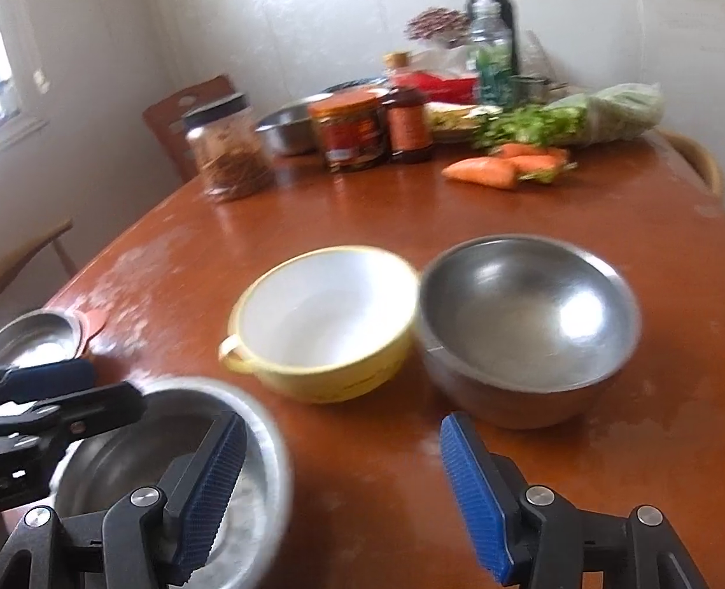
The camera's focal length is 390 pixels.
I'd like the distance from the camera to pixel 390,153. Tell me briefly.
I'd say 0.520 metres.
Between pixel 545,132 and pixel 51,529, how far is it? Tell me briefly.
~0.532 metres
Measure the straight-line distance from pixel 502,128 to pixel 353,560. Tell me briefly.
~0.501 metres
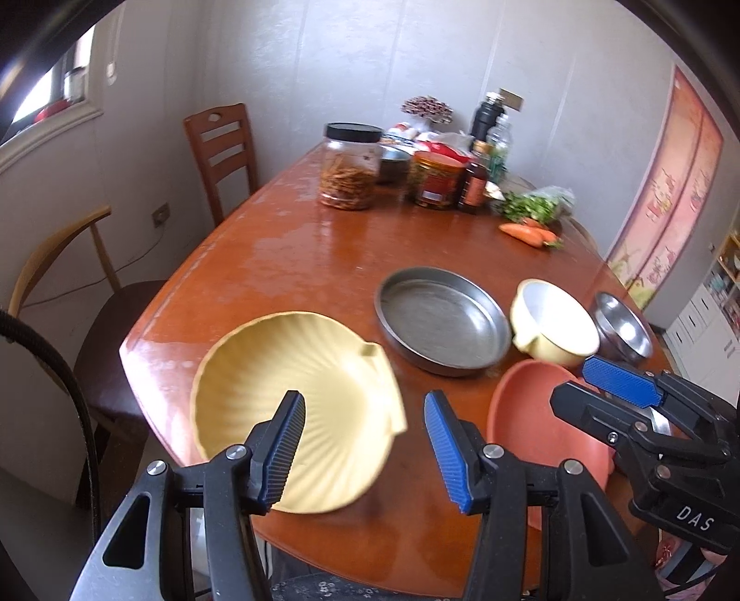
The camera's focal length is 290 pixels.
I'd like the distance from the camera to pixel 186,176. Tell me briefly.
I'd say 1.002 metres.
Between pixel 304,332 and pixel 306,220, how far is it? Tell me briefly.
~0.234 metres
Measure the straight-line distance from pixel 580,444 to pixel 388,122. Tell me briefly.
~1.261 metres
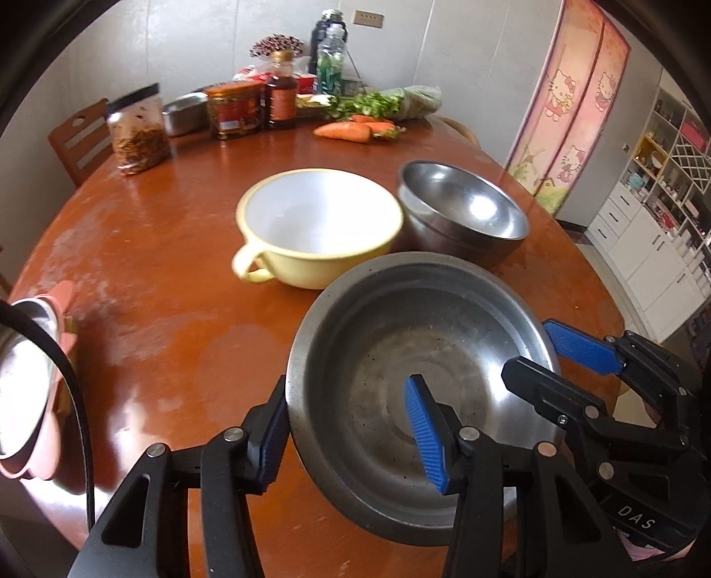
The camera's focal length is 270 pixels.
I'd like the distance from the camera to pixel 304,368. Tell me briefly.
I'd say 0.110 metres.
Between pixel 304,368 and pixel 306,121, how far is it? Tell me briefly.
~0.509 metres
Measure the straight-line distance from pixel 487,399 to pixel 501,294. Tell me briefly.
~0.065 metres
